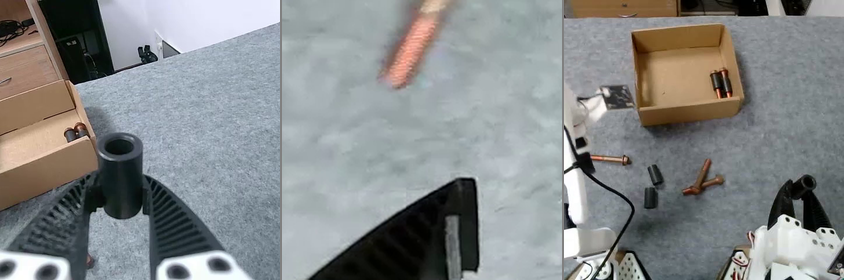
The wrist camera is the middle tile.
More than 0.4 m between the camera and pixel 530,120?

no

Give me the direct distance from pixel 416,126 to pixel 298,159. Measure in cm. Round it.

5 cm

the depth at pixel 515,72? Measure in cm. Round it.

22 cm

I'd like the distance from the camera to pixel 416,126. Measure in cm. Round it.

24 cm

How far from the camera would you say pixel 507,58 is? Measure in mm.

219 mm

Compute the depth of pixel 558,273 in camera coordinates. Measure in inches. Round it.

10 in

